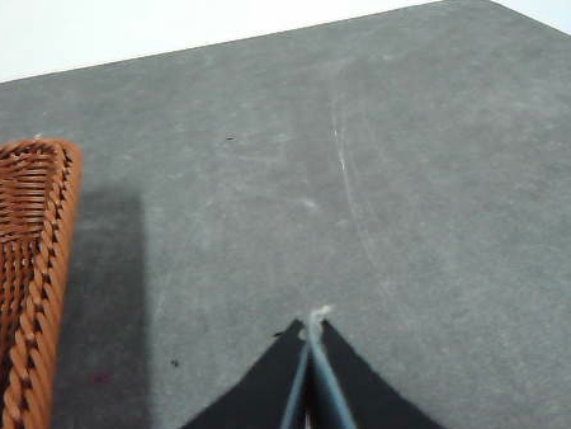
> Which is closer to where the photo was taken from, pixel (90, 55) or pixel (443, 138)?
Pixel (443, 138).
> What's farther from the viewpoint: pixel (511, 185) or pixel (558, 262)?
My answer is pixel (511, 185).
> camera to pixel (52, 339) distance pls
Its depth is about 24.0 cm.
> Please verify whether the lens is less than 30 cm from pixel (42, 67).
no
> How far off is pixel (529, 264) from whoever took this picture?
Around 30.9 cm.
